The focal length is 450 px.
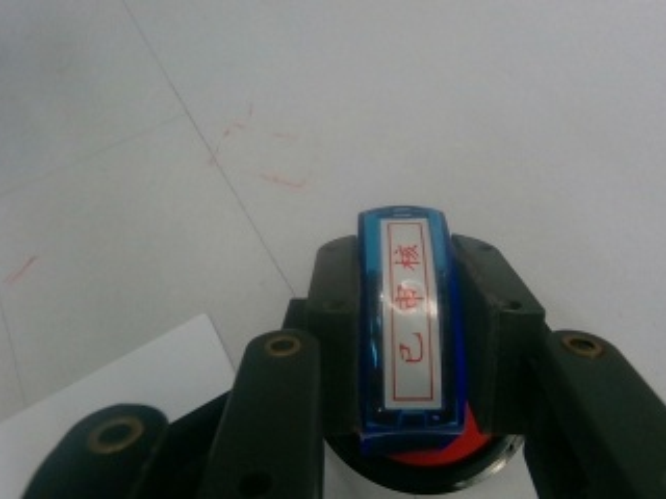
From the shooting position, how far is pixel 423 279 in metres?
0.085

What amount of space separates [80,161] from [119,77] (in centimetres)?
5.0

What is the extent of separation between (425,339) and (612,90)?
0.589ft

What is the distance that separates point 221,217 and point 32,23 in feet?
0.552

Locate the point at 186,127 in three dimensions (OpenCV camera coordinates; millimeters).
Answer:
(-64, -54, 203)

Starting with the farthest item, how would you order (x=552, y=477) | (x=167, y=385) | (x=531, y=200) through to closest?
1. (x=531, y=200)
2. (x=167, y=385)
3. (x=552, y=477)

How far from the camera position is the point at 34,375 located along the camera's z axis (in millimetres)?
157

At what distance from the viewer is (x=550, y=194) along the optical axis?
0.563 ft

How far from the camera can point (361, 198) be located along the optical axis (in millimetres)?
178

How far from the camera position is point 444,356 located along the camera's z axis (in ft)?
0.266

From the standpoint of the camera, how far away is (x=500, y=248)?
0.163 meters

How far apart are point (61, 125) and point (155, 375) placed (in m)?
0.129

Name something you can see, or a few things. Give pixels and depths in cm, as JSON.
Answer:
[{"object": "blue stamp", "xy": [408, 321], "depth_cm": 8.3}]

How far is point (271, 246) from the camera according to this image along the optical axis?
172mm

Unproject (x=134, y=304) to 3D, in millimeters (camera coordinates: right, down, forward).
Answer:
(-70, 20, 166)

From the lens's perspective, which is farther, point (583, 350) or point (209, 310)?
point (209, 310)

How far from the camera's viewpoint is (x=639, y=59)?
0.661 ft

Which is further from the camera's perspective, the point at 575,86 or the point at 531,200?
the point at 575,86
